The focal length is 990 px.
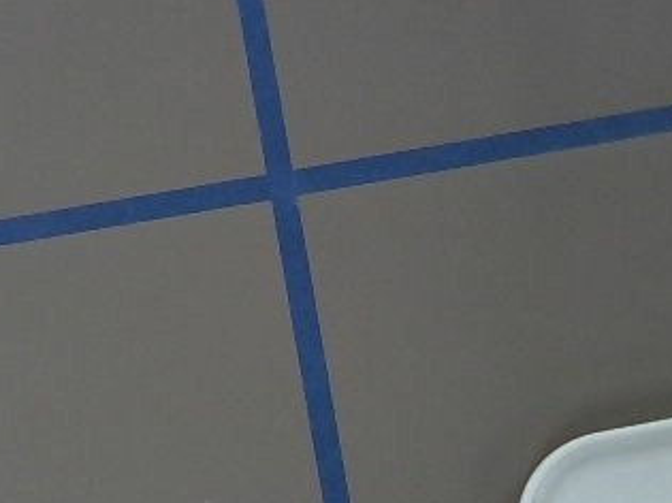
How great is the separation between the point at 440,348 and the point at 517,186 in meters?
0.07

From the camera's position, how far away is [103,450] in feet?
1.18

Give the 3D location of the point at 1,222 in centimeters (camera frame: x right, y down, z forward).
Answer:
(-12.6, -1.1, 36.7)

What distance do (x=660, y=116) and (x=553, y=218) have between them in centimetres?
5.6

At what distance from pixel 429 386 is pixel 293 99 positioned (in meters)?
0.12

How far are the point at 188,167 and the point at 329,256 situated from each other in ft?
0.21

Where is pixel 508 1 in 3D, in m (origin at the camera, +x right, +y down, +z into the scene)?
(0.065, -0.094, 0.390)

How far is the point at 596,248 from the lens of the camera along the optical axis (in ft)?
1.25

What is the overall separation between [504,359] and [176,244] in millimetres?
130

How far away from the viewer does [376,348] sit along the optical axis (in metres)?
0.37

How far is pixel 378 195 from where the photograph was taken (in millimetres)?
378

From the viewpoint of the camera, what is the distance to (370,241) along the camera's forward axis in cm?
37.5

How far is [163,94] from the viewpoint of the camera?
377 mm

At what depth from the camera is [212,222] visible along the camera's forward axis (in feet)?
1.22

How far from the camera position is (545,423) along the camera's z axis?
1.216 ft

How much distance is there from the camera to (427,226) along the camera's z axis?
37.7 cm

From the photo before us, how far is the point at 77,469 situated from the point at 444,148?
0.18 meters

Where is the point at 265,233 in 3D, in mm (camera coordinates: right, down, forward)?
(-26, -7, 373)

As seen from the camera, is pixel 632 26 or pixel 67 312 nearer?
pixel 67 312

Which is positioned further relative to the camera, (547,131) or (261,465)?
(547,131)

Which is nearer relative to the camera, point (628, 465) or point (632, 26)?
point (628, 465)
